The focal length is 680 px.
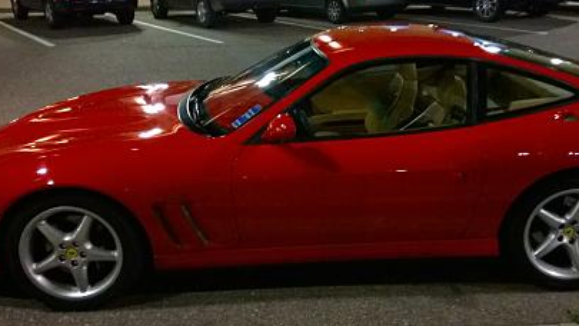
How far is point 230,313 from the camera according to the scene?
366 centimetres

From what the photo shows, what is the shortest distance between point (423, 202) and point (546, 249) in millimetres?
764

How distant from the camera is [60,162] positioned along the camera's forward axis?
3.50 meters

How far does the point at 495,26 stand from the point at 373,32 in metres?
10.6

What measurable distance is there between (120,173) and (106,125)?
1.71 feet

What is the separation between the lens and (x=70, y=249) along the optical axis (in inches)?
142

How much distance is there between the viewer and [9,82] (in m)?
9.89

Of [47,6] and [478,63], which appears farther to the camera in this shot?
[47,6]

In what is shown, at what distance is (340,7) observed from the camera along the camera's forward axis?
1484 centimetres

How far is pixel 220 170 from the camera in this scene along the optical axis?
346 cm

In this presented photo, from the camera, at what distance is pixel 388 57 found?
3693 millimetres

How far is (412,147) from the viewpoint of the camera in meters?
3.52

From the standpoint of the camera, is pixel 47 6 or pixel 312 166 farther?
pixel 47 6

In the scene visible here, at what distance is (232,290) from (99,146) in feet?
3.62

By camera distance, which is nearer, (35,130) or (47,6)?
(35,130)

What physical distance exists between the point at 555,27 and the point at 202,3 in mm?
7497

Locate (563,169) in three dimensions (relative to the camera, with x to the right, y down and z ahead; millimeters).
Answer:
(1434, 33, 3516)

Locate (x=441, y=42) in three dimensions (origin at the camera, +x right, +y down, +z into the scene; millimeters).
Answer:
(866, -690, 3831)

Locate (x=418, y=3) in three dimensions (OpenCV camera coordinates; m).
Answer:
(3.08, -3.82, 16.02)

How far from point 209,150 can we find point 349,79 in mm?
943

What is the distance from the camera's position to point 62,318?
3.68 meters
